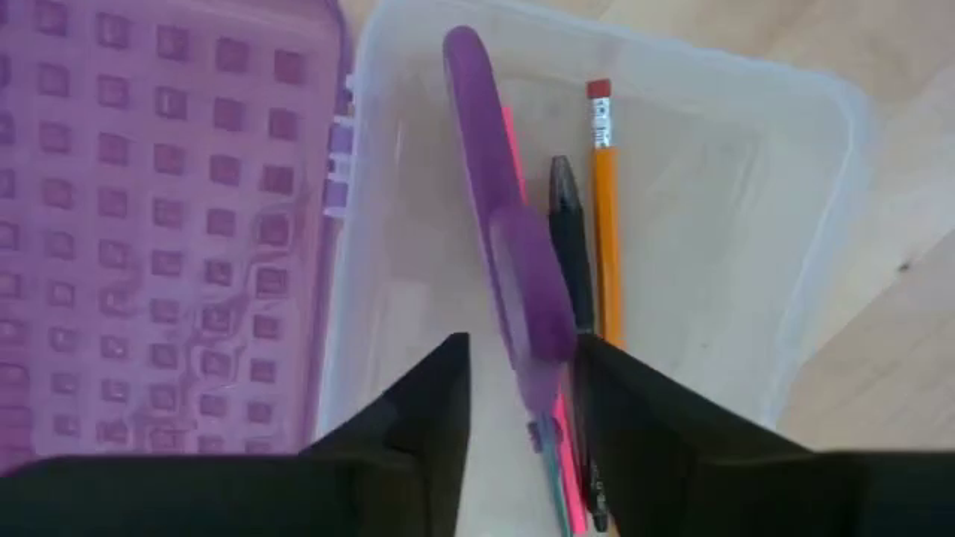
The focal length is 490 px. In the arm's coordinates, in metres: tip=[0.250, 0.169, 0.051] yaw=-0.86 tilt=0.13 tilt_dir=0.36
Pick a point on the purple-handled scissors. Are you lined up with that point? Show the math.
Purple-handled scissors: at (508, 255)
Spot straight below the gripper: (526, 357)
Error right in the image: about -0.005 m
Error up in the image: about 0.024 m
Image right, in the arm's axes = (cos(yaw), sin(yaw)) = (cos(-0.86), sin(-0.86)) = (0.652, -0.758)
Image up, in the arm's axes = (-sin(yaw), cos(yaw)) = (0.758, 0.652)
Move = error right * image right + error up * image up = -0.005 * (0.652, -0.758) + 0.024 * (0.758, 0.652) = (0.015, 0.019) m
Target = tip + move = (0.250, 0.169) + (0.015, 0.019) = (0.265, 0.188) m
Distance to move = sqrt(0.015^2 + 0.019^2) = 0.024 m
Lined up (within 0.02 m)? 0.024 >= 0.02, so no
